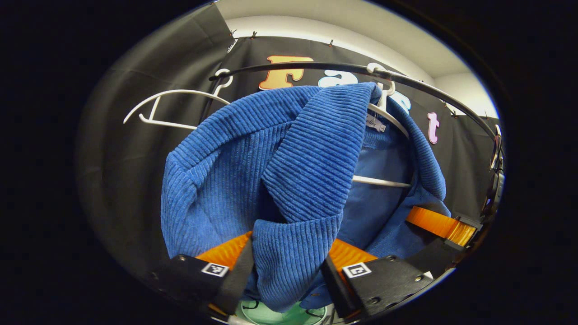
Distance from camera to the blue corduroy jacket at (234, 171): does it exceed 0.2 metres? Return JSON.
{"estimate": false}
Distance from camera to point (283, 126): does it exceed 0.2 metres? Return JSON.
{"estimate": false}
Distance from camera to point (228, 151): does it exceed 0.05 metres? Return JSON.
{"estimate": true}
